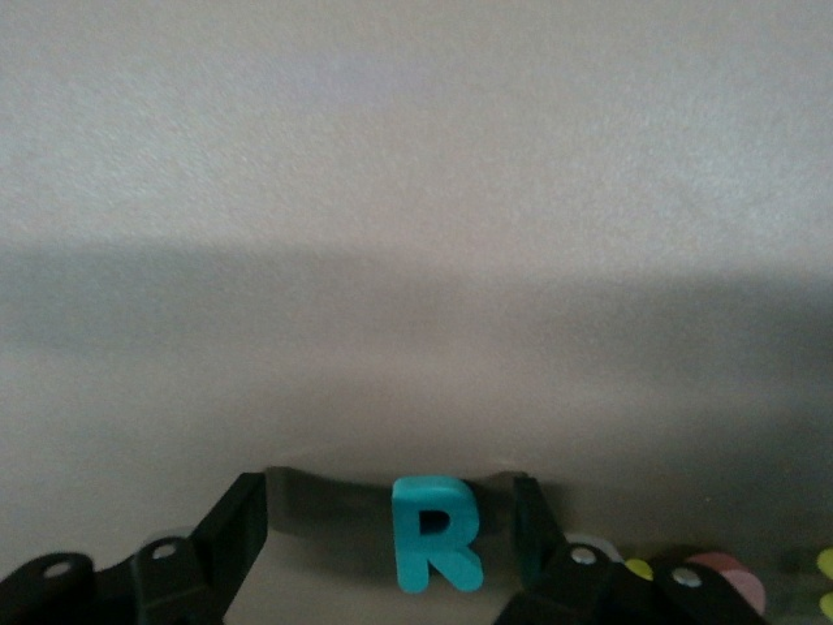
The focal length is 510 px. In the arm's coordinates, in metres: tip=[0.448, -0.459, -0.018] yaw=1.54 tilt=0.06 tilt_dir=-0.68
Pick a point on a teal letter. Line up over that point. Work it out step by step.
Teal letter: pixel (435, 508)
Where the gripper would land: (389, 508)
Gap right in the picture ≈ 0.016 m
Gap up in the picture ≈ 0.009 m
Picture right, in the arm's axes = (cos(yaw), sin(yaw)) = (cos(1.54), sin(1.54)) = (0.031, 1.000)
Picture up, in the arm's axes = (-sin(yaw), cos(yaw)) = (-1.000, 0.031)
Move = gap right × picture right + gap up × picture up = 0.016 × (0.031, 1.000) + 0.009 × (-1.000, 0.031) = (-0.009, 0.016) m
Goal = tip + move = (0.448, -0.459) + (-0.009, 0.016) = (0.439, -0.443) m
Length of the move = √((-0.009)² + 0.016²) = 0.018 m
Lined up before the move (within 0.02 m)? 0.018 < 0.02, so yes
